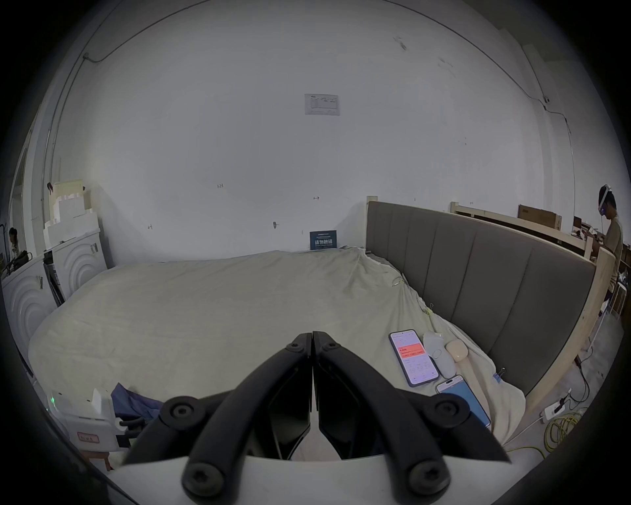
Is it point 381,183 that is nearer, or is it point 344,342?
point 344,342

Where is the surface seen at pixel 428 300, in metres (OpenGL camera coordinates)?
(0.379, -0.161, -0.542)

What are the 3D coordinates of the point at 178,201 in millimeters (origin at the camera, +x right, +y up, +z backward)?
(-935, 350, -1020)

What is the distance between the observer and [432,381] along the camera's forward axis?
288mm

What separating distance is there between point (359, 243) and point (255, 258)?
70.1cm

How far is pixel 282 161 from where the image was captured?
3.452 feet

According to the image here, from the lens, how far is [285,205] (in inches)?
44.99

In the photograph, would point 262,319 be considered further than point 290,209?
No

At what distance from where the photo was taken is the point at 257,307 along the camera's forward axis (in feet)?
1.945

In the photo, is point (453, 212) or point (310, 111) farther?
point (453, 212)

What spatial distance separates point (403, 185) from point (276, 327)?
4.037 ft

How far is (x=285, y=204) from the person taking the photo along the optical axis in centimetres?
113.9

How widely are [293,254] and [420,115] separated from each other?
4.631ft

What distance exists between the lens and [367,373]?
6.3 centimetres

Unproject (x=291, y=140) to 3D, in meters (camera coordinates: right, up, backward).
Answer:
(-0.150, 0.694, -1.018)

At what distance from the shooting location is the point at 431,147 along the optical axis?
3.644 ft

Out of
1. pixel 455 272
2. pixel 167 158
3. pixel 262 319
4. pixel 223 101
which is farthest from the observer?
pixel 167 158

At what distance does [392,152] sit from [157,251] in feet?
6.120

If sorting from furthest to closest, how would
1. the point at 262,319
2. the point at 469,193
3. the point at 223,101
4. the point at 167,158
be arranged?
the point at 469,193 > the point at 167,158 > the point at 223,101 > the point at 262,319

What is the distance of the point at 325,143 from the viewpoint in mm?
1048

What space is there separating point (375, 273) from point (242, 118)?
119.0cm

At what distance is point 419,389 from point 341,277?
0.533m

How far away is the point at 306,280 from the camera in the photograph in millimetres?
766
